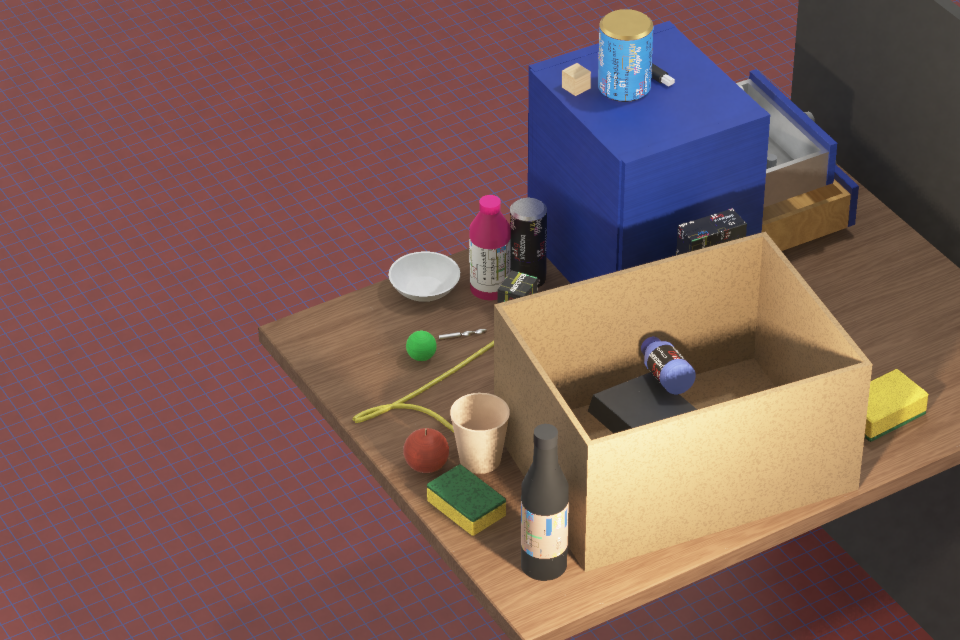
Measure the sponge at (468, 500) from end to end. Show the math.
Actual span ≈ 9.8 cm
Endpoints: (438, 477), (494, 521)
Span in pixels = √((494 − 438)² + (521 − 477)²) = 71 px
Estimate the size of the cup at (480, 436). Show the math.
Actual span ≈ 10.7 cm
Endpoints: (480, 393), (480, 473)
Span in pixels = 473 − 393 = 80 px
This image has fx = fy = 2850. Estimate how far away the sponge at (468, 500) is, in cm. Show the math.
Distance = focal length × actual span ÷ span in pixels = 2850 × 9.8 ÷ 71 = 393.4 cm
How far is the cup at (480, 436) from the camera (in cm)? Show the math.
Distance = focal length × actual span ÷ span in pixels = 2850 × 10.7 ÷ 80 = 381.2 cm
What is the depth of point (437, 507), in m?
3.773
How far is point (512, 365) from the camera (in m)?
3.749
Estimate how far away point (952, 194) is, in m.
4.115
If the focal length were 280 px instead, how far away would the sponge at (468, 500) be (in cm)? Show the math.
Distance = focal length × actual span ÷ span in pixels = 280 × 9.8 ÷ 71 = 38.6 cm
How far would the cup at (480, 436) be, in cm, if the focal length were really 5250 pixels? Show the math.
Distance = focal length × actual span ÷ span in pixels = 5250 × 10.7 ÷ 80 = 702.2 cm
